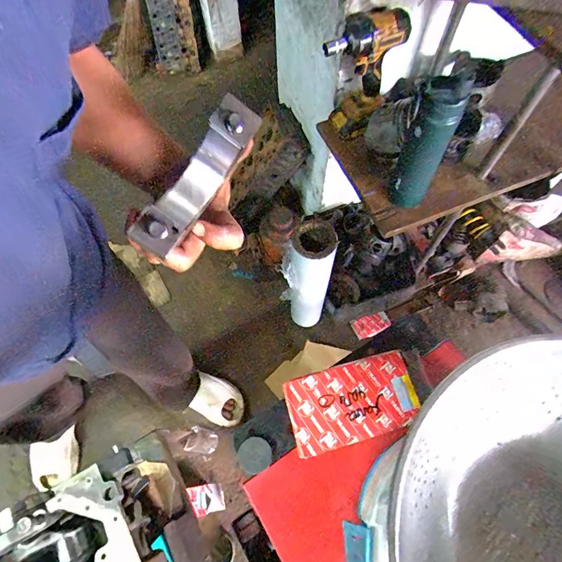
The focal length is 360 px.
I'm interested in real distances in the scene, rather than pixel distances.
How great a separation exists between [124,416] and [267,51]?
1.650m

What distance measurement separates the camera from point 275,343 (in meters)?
1.269

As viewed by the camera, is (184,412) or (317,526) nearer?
(317,526)

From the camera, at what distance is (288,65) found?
1.015 m

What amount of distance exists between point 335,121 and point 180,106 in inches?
56.40

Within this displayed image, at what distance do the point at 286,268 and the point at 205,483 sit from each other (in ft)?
2.219

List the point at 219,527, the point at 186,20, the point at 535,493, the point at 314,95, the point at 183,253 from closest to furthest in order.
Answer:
the point at 183,253
the point at 535,493
the point at 314,95
the point at 219,527
the point at 186,20

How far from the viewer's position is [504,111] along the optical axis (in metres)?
0.712

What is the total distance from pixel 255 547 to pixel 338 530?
0.397 m

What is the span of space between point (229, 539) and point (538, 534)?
0.876 metres

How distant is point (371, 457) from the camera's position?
42.9 centimetres

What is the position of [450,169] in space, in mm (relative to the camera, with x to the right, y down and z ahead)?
(373, -244, 800)

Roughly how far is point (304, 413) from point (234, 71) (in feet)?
6.126

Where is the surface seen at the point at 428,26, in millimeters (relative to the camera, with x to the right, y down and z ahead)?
(320, -552, 791)

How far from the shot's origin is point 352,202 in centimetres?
124.3

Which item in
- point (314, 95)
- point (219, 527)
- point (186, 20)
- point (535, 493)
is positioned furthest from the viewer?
point (186, 20)

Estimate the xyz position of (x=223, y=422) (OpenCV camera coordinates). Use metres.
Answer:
(-0.179, 0.438, 1.128)

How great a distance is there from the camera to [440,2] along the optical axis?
0.757 meters

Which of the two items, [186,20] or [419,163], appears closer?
[419,163]

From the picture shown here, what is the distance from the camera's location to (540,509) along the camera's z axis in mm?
378

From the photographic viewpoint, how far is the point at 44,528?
1.686ft

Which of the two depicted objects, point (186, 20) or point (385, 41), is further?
point (186, 20)

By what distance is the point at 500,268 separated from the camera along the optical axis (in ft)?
4.240
